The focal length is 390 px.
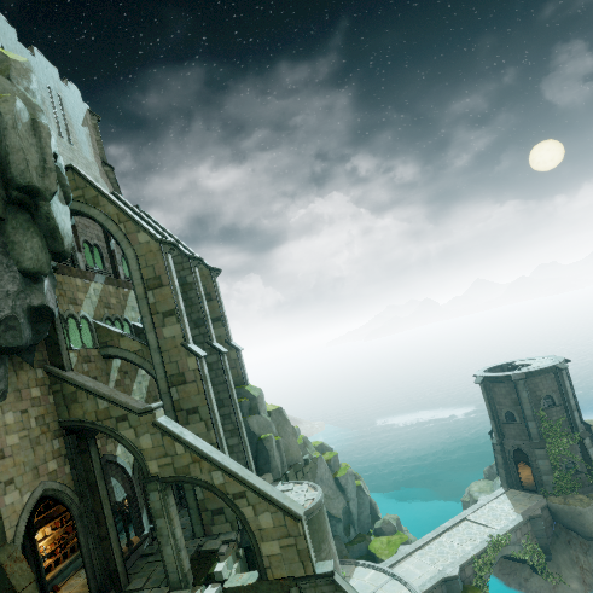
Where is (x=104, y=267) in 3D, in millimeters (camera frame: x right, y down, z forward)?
(-12472, -1756, 24427)

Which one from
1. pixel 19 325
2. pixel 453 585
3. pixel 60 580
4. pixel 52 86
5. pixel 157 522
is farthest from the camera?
pixel 52 86

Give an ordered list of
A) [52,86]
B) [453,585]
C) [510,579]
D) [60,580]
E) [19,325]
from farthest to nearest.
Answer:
[510,579] → [52,86] → [453,585] → [60,580] → [19,325]

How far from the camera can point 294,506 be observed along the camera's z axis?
14.9 meters

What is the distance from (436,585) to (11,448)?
24.9 meters

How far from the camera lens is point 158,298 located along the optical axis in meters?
20.4

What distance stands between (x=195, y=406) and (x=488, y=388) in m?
26.4

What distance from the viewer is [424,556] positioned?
86.2 ft

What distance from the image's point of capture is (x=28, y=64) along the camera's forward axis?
16510 mm

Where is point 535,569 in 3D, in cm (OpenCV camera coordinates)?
(1736, 2005, 2771)

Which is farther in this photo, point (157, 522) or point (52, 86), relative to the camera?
point (52, 86)

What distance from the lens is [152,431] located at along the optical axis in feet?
50.8

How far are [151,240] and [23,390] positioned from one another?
9688mm

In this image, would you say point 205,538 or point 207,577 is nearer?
point 207,577

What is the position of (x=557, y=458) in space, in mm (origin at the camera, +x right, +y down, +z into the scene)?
(20322, 12873, 30709)

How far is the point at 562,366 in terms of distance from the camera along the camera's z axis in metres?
31.8

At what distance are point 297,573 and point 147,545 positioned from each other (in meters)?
9.37

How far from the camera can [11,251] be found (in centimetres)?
1388

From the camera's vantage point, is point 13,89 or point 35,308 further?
point 13,89

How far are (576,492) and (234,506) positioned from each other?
95.7 ft

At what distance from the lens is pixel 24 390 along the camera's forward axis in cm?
1465

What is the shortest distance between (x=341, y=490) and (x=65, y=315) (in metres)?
24.6

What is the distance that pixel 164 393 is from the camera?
1980cm
